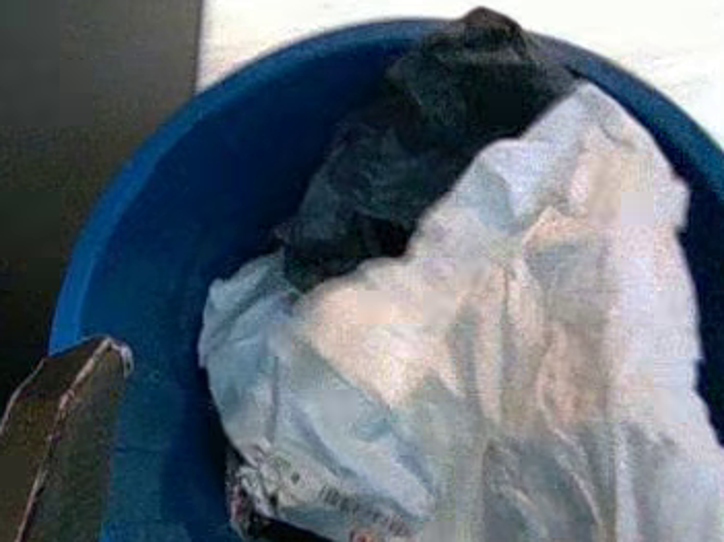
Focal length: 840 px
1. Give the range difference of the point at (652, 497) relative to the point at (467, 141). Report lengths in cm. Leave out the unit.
-29.3
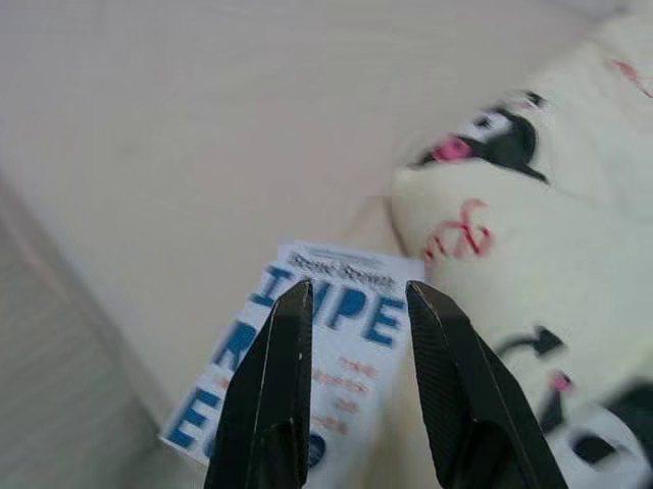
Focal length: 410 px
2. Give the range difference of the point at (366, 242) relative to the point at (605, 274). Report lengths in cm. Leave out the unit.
13.9
